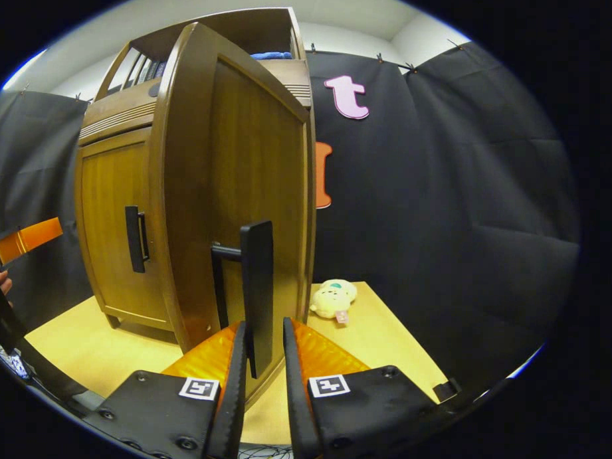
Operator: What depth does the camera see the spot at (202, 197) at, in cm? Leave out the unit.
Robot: 13.4
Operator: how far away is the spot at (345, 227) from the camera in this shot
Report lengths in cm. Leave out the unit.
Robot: 98.1
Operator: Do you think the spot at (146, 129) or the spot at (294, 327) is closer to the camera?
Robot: spot at (294, 327)
